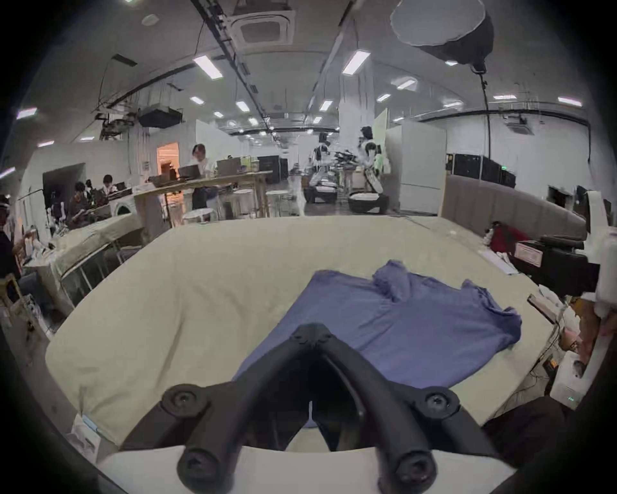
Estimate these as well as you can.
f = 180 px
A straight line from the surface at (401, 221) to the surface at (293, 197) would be 359.3 cm long.
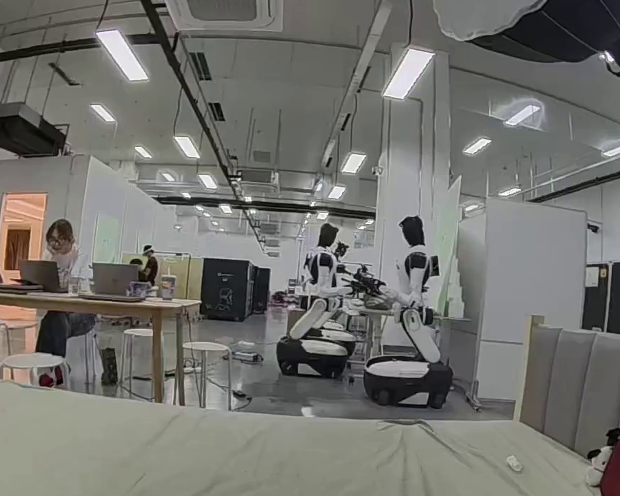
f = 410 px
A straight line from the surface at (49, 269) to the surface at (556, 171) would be 965.3 cm long.
